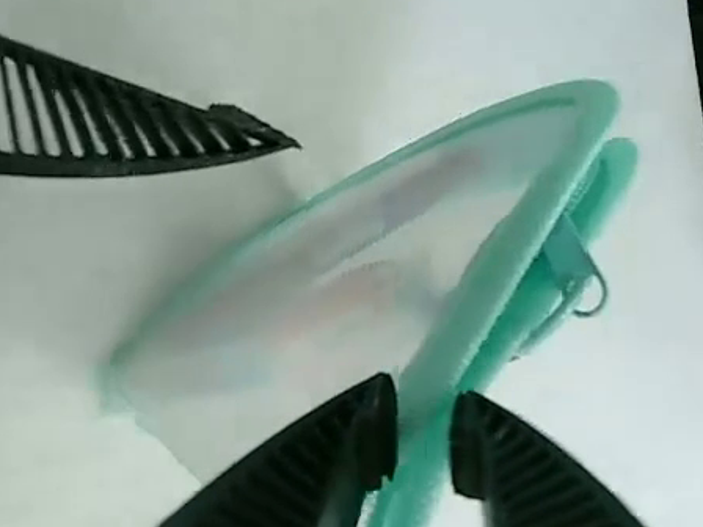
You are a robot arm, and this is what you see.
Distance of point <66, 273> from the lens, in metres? 0.28 metres
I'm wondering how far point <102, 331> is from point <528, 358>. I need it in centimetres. 19 centimetres
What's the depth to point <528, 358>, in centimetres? 34 centimetres
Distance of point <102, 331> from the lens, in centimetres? 29 centimetres
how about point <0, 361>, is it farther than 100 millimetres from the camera yep
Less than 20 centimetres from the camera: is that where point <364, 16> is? nope
